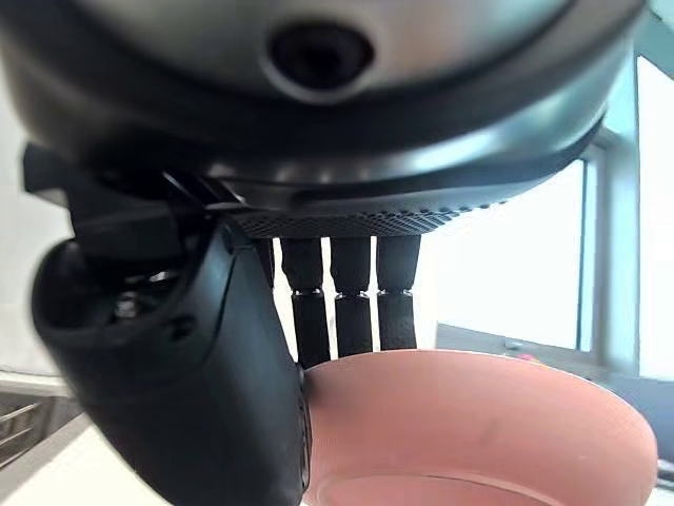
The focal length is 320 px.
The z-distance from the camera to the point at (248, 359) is 6.1cm.
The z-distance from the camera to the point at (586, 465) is 9.8cm.
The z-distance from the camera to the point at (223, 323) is 5.6cm.
